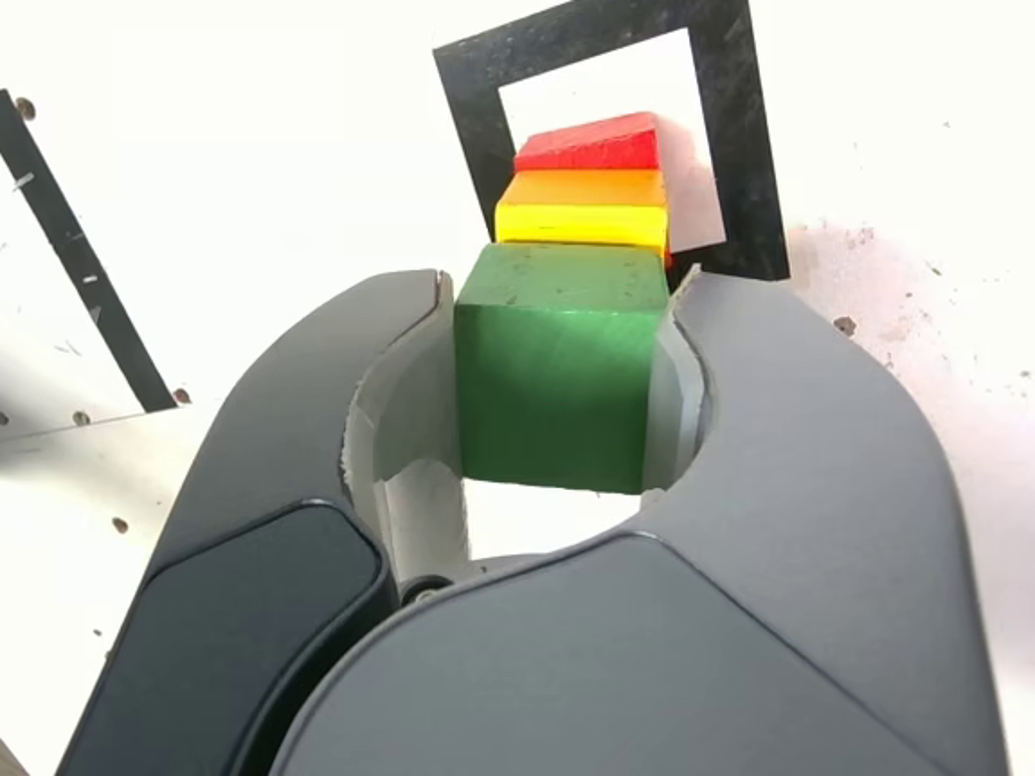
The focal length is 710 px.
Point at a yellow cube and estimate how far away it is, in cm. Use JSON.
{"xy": [573, 207], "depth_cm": 16.4}
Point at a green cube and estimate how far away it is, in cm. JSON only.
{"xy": [557, 321], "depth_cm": 11.8}
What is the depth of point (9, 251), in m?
0.313
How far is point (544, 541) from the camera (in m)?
0.314
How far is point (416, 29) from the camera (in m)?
0.232
